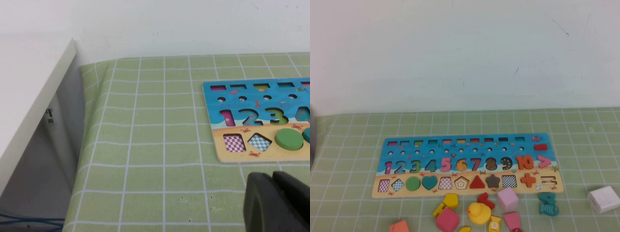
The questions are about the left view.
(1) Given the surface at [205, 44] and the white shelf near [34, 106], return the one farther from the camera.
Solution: surface at [205, 44]
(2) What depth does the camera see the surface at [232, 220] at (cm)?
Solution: 31.2
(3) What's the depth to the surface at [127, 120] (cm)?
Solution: 44.7
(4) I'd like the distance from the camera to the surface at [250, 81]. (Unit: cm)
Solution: 51.2
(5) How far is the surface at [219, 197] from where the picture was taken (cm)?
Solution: 33.4
